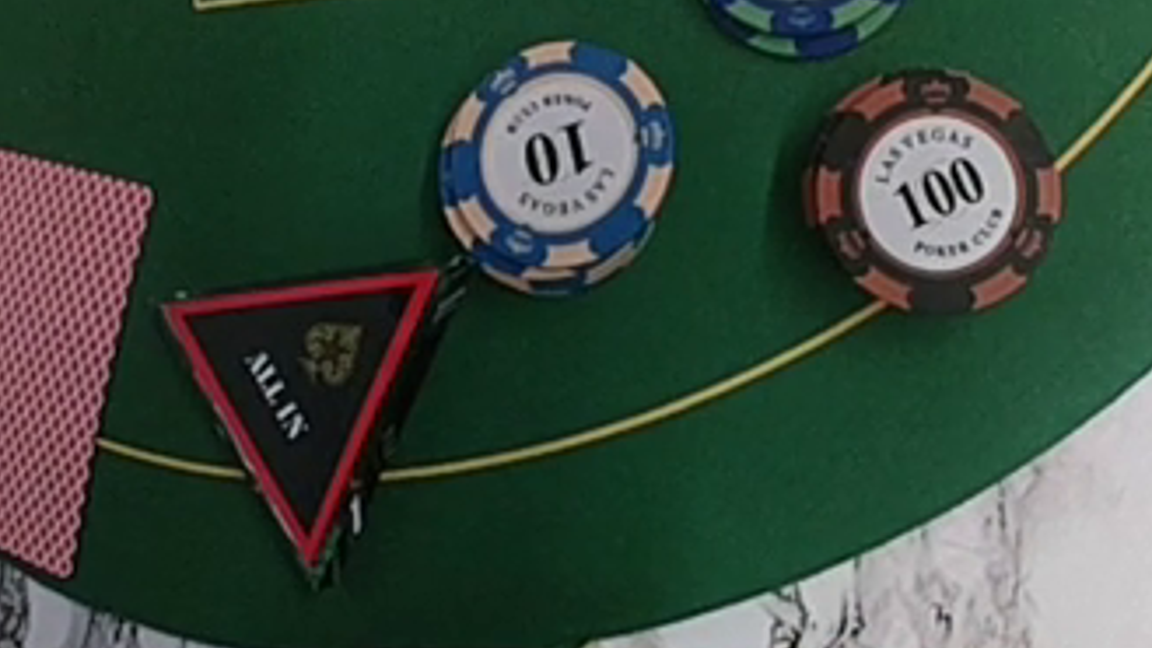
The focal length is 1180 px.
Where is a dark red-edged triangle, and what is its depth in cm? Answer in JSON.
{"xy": [309, 366], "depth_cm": 21.1}
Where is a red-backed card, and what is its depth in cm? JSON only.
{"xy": [43, 236], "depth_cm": 22.9}
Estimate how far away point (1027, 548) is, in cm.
20.8
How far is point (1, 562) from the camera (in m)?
0.240
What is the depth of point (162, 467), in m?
0.228
